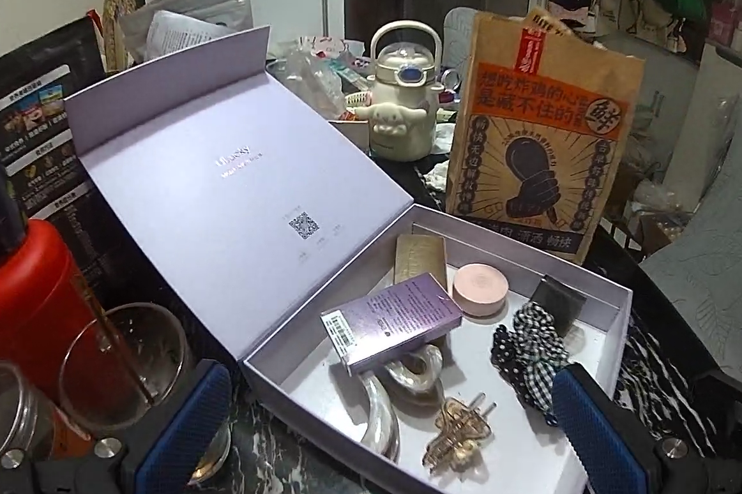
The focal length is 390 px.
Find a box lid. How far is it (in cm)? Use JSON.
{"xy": [242, 194], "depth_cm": 29.1}
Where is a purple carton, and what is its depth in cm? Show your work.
Location: (373, 330)
Opposite edges: (334, 347), (449, 296)
Size in pixels = √((449 - 334)² + (347 - 296)²) = 126 px
True size ≈ 8.9 cm
Distance = focal length · true size / size in pixels = 390 · 8.9 / 126 = 27.5 cm
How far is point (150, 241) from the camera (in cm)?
24.0
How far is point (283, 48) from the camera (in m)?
0.752
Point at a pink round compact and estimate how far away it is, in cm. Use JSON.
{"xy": [479, 286], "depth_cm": 33.4}
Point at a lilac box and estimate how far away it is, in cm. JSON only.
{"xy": [270, 243], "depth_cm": 28.2}
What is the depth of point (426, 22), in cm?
293.2
